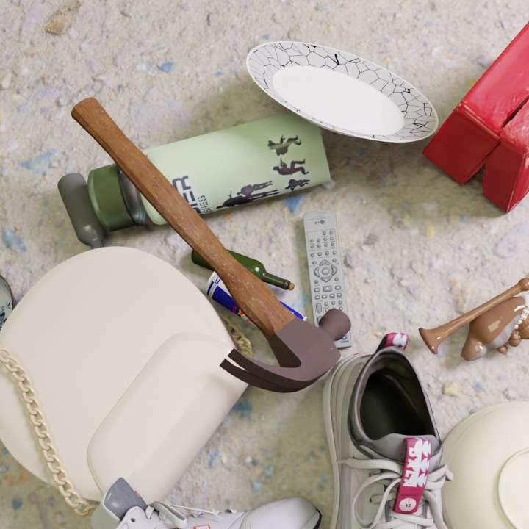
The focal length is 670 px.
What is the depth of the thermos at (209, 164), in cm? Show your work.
Opposite edges: (90, 203), (324, 144)
True size across the line of sight ≈ 23.4 cm
Apparent size = √((324 − 90)² + (203 − 144)²) = 241 px
Distance = focal length × true size ÷ apparent size = 670 × 23.4 ÷ 241 = 65.1 cm
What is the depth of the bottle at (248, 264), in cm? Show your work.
Opposite edges: (190, 255), (292, 283)
True size across the line of sight ≈ 10.1 cm
Apparent size = √((292 − 190)² + (283 − 255)²) = 106 px
Distance = focal length × true size ÷ apparent size = 670 × 10.1 ÷ 106 = 63.8 cm
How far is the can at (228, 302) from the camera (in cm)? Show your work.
Opposite edges: (208, 279), (304, 320)
True size across the line of sight ≈ 9.6 cm
Apparent size = √((304 − 208)² + (320 − 279)²) = 104 px
Distance = focal length × true size ÷ apparent size = 670 × 9.6 ÷ 104 = 61.8 cm
